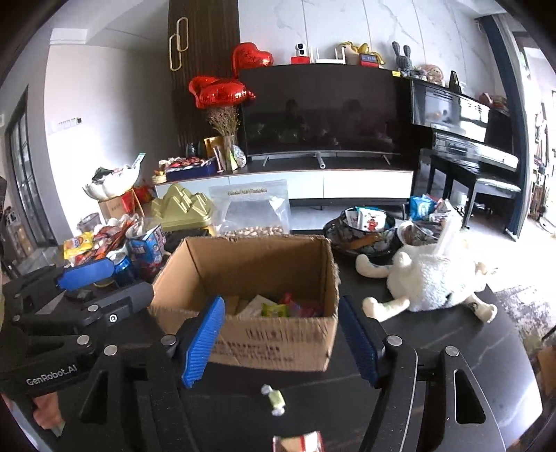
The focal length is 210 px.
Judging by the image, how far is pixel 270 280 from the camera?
14.46 inches

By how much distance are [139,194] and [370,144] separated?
264.8 cm

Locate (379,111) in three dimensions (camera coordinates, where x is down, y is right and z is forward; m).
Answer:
(-0.980, 0.754, 1.297)

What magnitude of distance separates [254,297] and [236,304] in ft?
0.12

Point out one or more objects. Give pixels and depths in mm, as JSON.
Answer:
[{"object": "dark table", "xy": [434, 333], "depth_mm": 288}]

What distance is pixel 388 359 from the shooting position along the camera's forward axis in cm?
7.3

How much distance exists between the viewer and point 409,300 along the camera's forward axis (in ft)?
1.07

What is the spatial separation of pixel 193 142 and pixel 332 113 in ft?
3.83

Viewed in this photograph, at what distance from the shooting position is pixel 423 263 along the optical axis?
0.32 meters

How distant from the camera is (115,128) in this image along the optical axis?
1803 mm

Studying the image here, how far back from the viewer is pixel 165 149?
9.722 feet

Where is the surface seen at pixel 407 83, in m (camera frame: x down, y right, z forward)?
(-1.141, 0.927, 1.049)

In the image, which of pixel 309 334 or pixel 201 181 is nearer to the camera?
pixel 309 334

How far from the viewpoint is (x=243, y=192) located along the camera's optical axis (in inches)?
20.08

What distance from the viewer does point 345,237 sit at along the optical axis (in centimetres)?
50.2

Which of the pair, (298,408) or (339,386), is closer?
(298,408)

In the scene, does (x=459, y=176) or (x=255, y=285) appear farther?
(x=459, y=176)

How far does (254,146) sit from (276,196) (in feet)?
4.02
